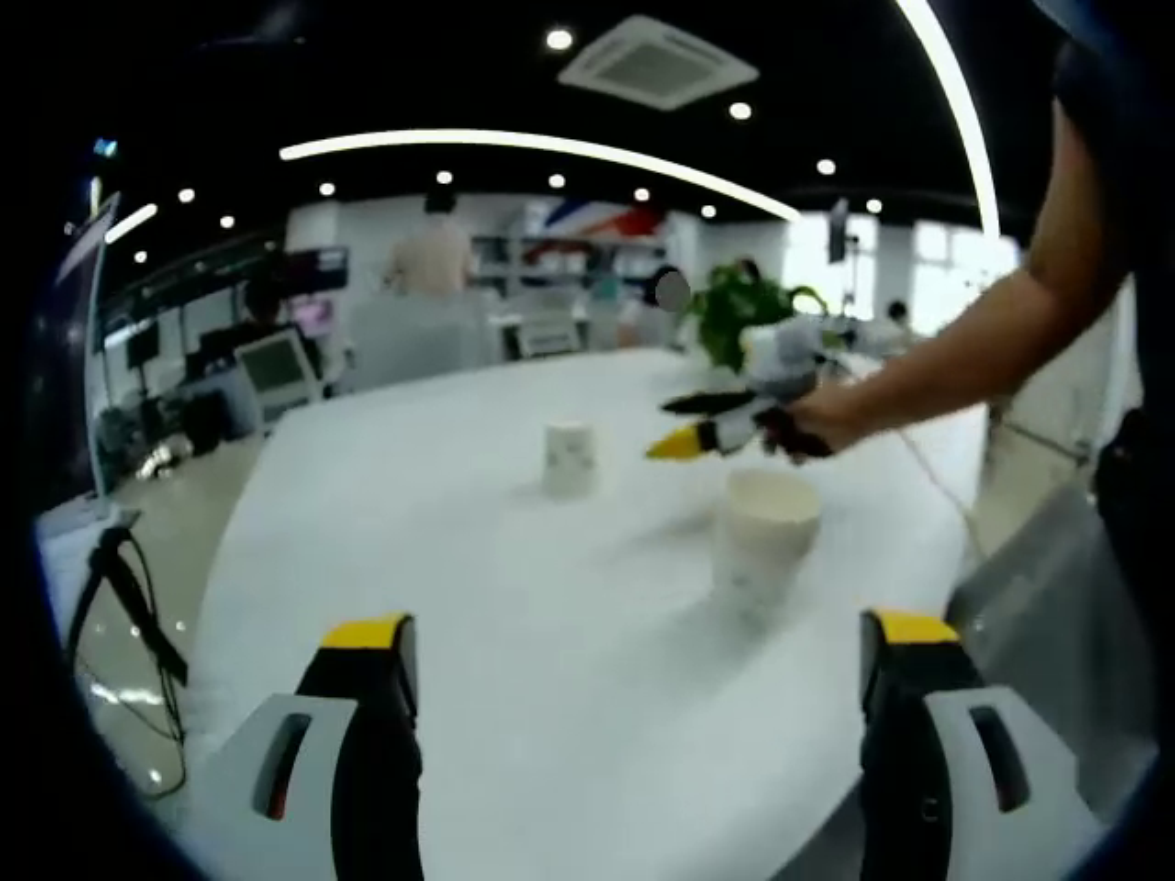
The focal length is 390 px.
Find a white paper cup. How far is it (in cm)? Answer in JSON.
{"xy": [570, 467], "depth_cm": 43.0}
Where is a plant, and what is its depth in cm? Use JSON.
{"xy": [737, 303], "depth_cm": 75.7}
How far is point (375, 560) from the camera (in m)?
0.314
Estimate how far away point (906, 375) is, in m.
0.291
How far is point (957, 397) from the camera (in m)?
0.263
